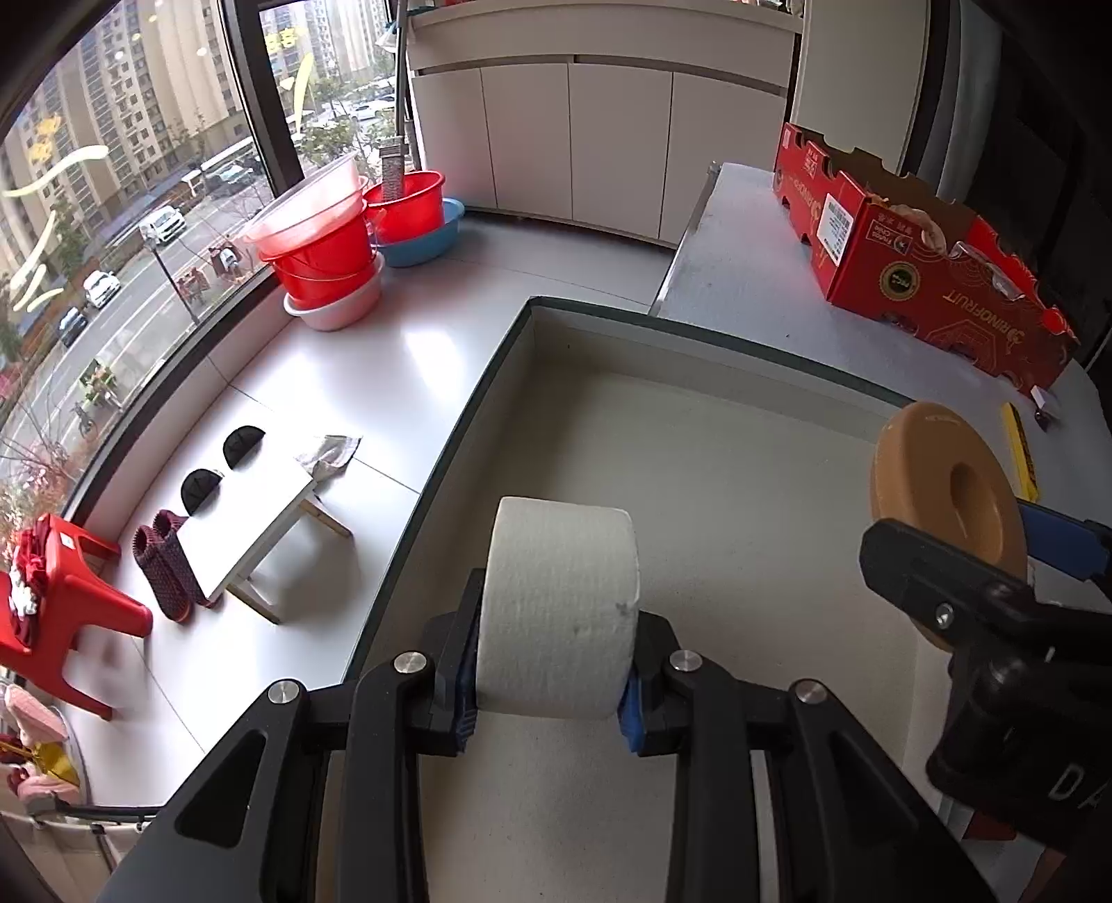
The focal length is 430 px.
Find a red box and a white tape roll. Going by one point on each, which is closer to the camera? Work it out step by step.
Red box: pixel (874, 264), depth ≈ 19.4 cm
White tape roll: pixel (557, 619), depth ≈ 7.4 cm
Comparison: 7.4 < 19.4
Closer: white tape roll
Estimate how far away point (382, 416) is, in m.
0.898
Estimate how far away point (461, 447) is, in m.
0.147
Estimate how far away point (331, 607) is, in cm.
67.9
